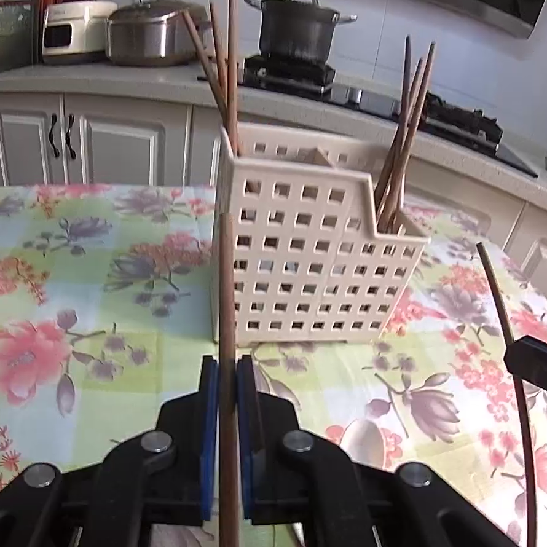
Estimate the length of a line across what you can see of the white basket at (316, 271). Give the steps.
True size ≈ 16.2 cm
Edges: (320, 132), (326, 340)
Apparent size = √((326 − 320)² + (340 − 132)²) = 208 px
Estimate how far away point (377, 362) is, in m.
0.290
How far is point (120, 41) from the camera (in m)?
0.911
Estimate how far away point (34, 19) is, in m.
1.161
